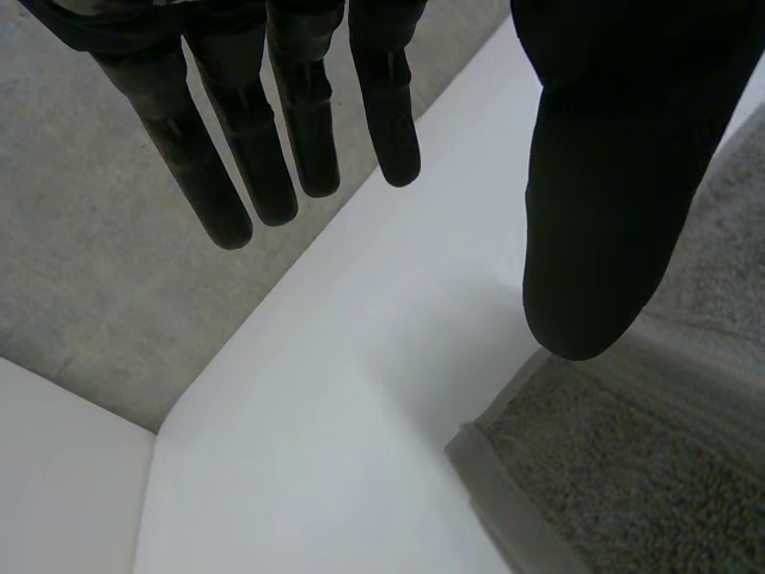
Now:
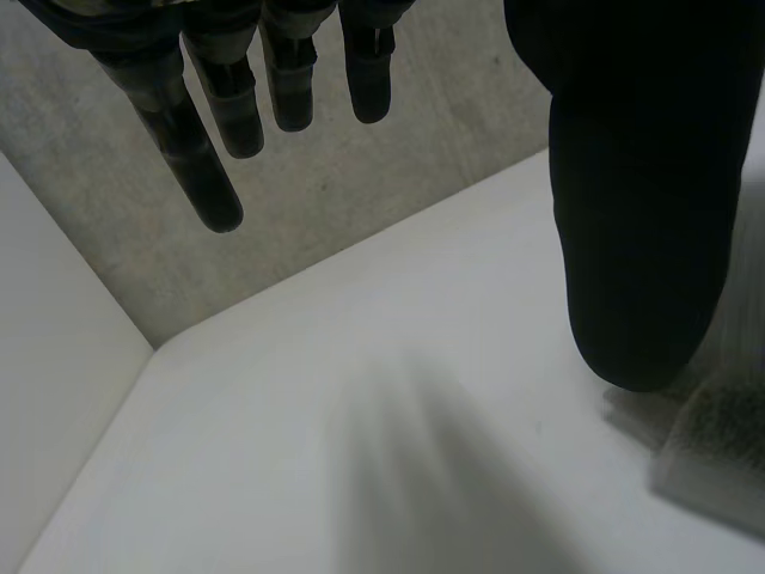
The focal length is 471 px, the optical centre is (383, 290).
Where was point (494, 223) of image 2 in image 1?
[480, 129]
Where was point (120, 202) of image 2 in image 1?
[38, 288]
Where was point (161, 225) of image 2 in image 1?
[100, 293]
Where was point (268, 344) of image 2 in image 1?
[281, 378]
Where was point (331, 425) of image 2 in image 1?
[418, 454]
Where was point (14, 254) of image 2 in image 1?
out of view
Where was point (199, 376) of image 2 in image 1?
[217, 447]
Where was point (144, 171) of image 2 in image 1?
[49, 240]
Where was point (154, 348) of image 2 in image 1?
[155, 431]
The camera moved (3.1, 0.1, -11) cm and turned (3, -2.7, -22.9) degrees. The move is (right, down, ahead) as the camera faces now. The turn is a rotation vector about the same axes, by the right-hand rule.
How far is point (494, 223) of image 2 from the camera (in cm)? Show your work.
In image 1: (480, 129)
Lens distortion: small
Corrected for the turn = (480, 129) rotated by (-3, 2.7, 22.9) degrees = (552, 208)
Disparity in x = 552 - 494 = 58 px
Pixels from centre = 552 - 383 = 169 px
Depth = (focal length * move right - pixels from centre * move ahead) / disparity = (471 * 3.1 - 169 * (-11)) / 58 = (1460.1 - (-1859)) / 58 = 3319.1 / 58 = 57.2 cm
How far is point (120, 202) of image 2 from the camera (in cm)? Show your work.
In image 1: (38, 288)
Lens distortion: small
Corrected for the turn = (38, 288) rotated by (-3, 2.7, 22.9) degrees = (94, 187)
Disparity in x = 94 - 120 = -26 px
Pixels from centre = 94 - 383 = -289 px
Depth = (focal length * move right - pixels from centre * move ahead) / disparity = (471 * 3.1 - (-289) * (-11)) / (-26) = (1460.1 - 3179) / (-26) = -1718.9 / (-26) = 66.1 cm
